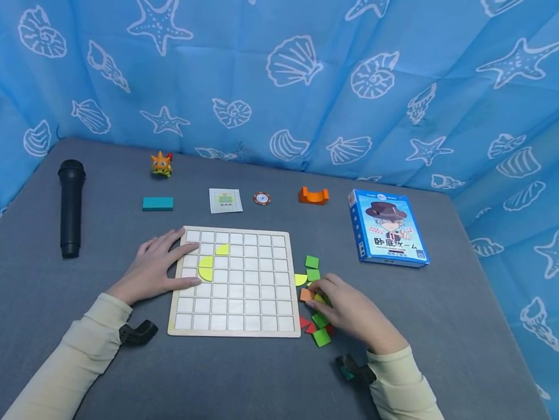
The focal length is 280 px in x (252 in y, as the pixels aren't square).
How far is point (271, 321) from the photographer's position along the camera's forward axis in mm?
481

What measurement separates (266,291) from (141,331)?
0.717 ft

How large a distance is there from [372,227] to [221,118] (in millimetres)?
413

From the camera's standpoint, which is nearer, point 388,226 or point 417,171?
point 388,226

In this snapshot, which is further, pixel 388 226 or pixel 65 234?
pixel 388 226

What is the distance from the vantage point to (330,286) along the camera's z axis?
47.9cm

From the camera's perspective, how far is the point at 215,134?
0.63 meters

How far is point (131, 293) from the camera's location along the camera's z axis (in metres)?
0.41

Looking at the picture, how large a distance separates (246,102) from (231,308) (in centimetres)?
44.3

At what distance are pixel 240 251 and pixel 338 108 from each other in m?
0.37

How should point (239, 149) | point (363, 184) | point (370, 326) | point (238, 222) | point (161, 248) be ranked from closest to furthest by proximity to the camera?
point (370, 326) → point (161, 248) → point (238, 222) → point (239, 149) → point (363, 184)

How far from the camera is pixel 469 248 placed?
0.69 meters

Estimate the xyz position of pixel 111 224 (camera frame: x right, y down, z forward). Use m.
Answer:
(-0.339, 0.032, 0.519)

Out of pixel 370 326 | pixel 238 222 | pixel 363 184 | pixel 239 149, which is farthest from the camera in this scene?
pixel 363 184

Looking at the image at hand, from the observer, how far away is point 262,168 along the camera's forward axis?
70.5cm

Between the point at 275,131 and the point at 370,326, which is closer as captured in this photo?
the point at 370,326

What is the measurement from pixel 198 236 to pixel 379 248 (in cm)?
36.8

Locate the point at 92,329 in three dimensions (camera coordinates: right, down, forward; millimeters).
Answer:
(-261, 186, 356)

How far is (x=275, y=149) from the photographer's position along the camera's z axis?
652 mm

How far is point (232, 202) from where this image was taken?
0.61 meters

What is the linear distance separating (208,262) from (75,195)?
0.32 metres

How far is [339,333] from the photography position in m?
0.50

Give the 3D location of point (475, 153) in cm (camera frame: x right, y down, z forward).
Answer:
(42.6, -13.8, 67.5)
